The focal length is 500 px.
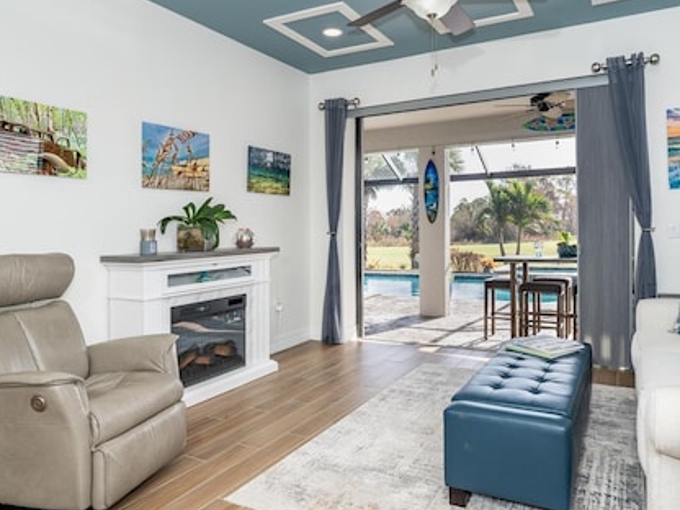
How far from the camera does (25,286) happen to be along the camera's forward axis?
2.89m

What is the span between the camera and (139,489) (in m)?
2.60

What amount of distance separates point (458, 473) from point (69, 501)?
5.43 feet

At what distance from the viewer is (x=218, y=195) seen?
15.1 ft

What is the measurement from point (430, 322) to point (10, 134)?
17.0ft

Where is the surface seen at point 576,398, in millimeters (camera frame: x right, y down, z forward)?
(1094, 657, 2260)

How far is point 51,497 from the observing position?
2.29 metres

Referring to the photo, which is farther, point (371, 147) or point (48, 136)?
point (371, 147)

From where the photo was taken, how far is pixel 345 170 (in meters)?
5.71

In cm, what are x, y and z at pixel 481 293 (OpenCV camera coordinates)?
(282, 75, 974)

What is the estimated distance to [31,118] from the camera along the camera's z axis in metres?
3.20

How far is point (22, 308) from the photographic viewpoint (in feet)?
9.82

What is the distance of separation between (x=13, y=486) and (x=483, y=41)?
4.75 metres

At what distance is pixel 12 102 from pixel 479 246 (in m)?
8.16

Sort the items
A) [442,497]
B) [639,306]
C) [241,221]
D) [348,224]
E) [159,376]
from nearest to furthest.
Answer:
[442,497]
[159,376]
[639,306]
[241,221]
[348,224]

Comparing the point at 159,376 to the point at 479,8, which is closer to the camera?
the point at 159,376

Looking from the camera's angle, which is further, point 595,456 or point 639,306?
point 639,306

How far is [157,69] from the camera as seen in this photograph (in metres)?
4.01

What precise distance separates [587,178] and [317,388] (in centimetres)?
295

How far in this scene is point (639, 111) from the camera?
395 cm

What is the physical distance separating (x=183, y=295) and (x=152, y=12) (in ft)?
7.32

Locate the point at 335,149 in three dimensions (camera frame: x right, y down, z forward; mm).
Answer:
(-32, -1193, 5566)

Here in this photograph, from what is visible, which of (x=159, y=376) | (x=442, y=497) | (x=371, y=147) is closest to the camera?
(x=442, y=497)
